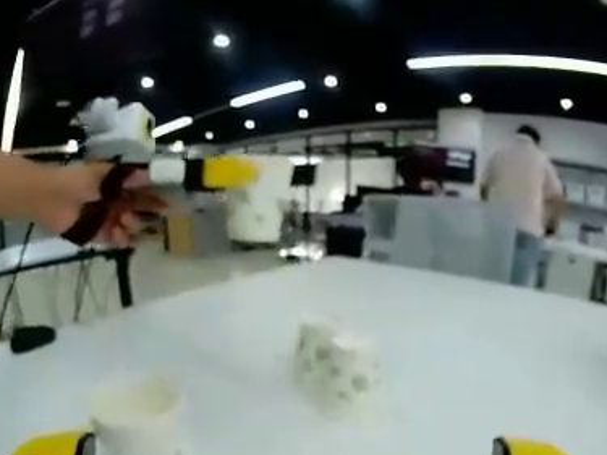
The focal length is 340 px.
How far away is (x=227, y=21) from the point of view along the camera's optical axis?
3.07 m

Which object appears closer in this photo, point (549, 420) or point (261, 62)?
point (549, 420)

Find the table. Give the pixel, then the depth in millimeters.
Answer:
[434, 429], 298 millimeters

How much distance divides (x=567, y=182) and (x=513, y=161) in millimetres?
2855

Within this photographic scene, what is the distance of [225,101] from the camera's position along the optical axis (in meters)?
5.38

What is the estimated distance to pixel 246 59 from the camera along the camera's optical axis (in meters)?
4.00

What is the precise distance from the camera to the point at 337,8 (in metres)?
2.87

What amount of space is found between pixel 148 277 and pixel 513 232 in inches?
162.31

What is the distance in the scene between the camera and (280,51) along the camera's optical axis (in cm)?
384.2

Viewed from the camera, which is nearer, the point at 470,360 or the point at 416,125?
the point at 470,360

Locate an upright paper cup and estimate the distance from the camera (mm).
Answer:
(143,442), 167 mm

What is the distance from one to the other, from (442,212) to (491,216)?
17.2cm

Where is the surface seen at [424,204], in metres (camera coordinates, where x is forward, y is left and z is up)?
(1.155, -0.424, 0.090)

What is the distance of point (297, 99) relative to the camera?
585.1cm

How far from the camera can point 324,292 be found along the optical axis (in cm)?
83.4

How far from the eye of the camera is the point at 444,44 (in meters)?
3.29

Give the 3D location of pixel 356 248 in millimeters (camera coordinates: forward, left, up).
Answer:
(4520, -709, -270)

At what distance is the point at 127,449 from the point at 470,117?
5596 millimetres
